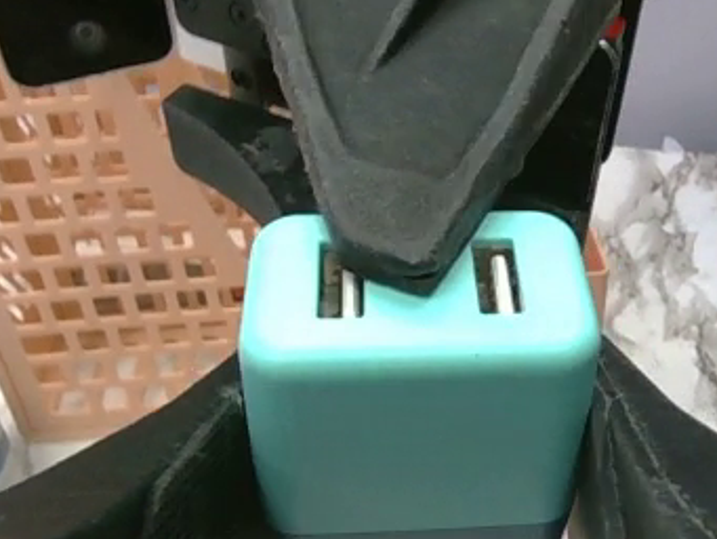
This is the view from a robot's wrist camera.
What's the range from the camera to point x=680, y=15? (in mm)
I'd say 691 mm.
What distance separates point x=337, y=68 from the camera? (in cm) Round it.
About 12 cm.
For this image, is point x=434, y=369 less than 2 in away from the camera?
nope
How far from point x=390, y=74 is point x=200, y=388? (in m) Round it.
About 0.05 m apart.
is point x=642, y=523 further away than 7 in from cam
nope
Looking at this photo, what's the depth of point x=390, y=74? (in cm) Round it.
About 12 cm from the camera.
